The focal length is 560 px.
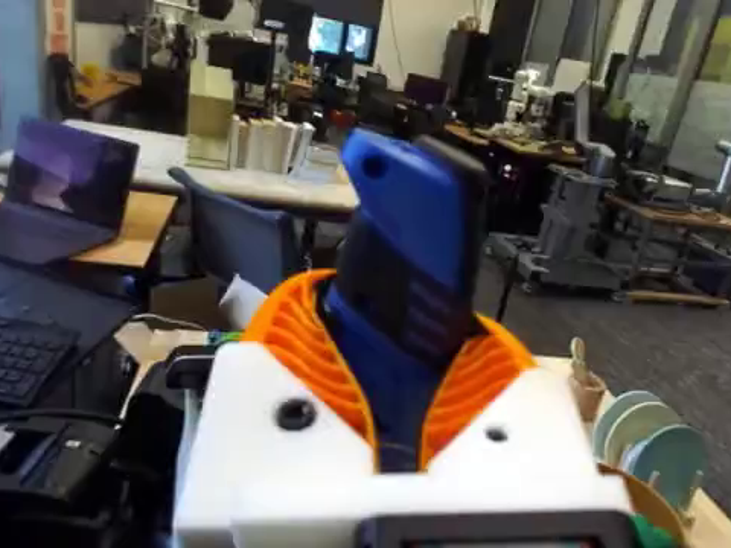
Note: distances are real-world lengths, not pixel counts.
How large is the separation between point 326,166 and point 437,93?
4.301m

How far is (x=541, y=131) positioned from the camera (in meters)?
5.047

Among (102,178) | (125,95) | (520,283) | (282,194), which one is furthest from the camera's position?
(125,95)

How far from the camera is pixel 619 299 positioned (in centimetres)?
416.2

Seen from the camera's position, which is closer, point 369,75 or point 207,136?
point 207,136

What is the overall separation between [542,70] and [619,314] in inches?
118.95

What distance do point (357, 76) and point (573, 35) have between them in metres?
2.455

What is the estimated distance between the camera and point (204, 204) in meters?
1.511

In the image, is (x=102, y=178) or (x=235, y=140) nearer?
(x=102, y=178)

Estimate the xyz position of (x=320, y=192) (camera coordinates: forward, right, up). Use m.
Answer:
(2.374, -0.189, 0.347)

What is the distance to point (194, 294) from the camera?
45.37 inches

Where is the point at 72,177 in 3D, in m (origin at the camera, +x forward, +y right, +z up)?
(1.478, -0.759, 0.252)

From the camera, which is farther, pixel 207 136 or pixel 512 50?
pixel 512 50

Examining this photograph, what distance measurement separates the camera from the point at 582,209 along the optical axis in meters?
4.035

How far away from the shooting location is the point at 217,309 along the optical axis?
1.171 m

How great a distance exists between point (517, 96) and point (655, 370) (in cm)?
329.0

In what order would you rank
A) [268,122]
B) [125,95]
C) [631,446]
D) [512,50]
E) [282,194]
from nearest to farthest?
1. [631,446]
2. [282,194]
3. [268,122]
4. [125,95]
5. [512,50]

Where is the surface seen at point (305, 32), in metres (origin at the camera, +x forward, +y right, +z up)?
(6.141, -0.660, 2.666)

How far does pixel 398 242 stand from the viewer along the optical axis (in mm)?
168

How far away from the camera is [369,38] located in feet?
20.800

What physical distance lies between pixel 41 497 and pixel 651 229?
4.404 metres

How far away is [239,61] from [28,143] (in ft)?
14.433

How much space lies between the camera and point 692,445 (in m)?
0.666
